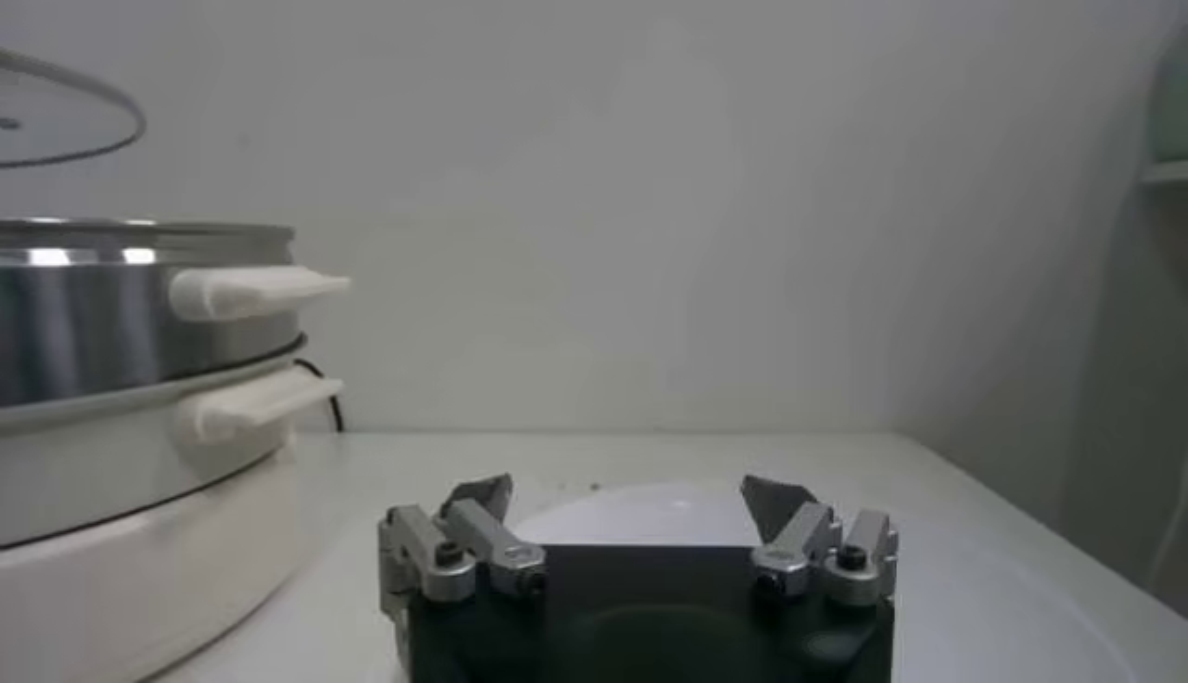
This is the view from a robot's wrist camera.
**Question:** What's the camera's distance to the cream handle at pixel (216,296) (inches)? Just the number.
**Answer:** 11.0

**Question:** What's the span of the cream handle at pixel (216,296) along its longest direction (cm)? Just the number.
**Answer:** 8.5

